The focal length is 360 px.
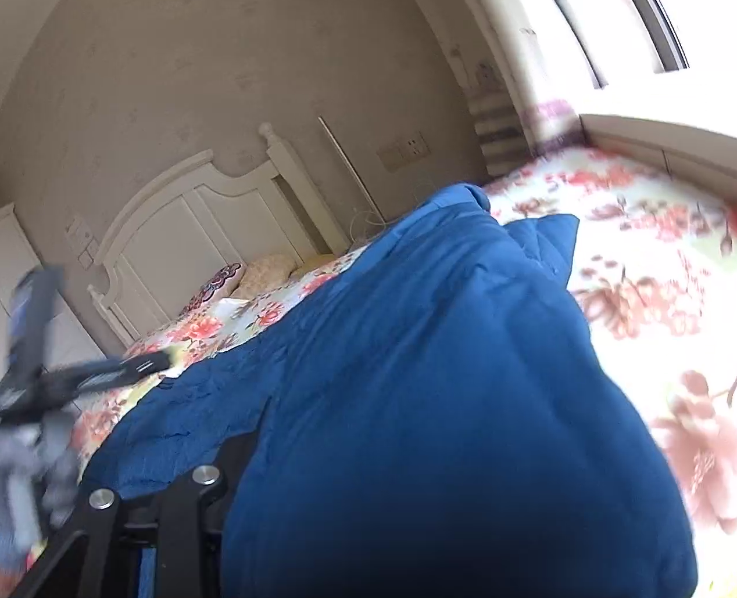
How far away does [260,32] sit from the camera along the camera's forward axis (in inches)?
38.88

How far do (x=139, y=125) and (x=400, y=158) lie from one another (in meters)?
1.115

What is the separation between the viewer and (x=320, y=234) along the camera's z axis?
130.0cm

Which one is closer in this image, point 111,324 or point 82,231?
point 82,231

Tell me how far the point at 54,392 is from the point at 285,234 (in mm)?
1197

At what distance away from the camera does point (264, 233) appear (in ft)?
4.364

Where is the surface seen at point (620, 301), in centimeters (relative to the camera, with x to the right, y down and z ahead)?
(17.2, -0.1, 20.1)

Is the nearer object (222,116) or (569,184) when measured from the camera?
(569,184)

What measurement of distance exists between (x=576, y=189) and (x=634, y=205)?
0.354ft

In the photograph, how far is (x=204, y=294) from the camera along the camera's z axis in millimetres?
1159

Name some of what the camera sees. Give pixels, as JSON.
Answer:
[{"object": "floral-sheeted bed", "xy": [691, 296]}]

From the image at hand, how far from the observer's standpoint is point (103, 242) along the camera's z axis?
4.738ft

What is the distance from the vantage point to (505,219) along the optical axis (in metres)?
0.410

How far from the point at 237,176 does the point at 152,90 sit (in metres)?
0.580

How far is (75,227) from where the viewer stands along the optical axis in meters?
1.445

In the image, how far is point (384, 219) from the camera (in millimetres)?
1262

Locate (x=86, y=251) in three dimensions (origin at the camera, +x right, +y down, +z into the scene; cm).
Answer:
(-152.0, -28.4, 150.4)

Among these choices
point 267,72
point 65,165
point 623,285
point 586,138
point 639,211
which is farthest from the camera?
point 65,165
